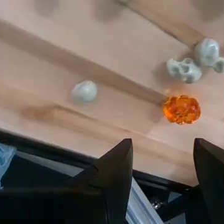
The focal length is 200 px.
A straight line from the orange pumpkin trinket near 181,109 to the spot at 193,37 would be 42 millimetres long.
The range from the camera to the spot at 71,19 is 101 millimetres.
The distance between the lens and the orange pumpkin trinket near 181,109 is 117 millimetres.
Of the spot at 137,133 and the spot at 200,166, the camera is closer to the spot at 200,166.
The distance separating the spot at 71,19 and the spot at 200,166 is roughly 93 millimetres.
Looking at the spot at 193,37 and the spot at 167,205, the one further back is the spot at 167,205.
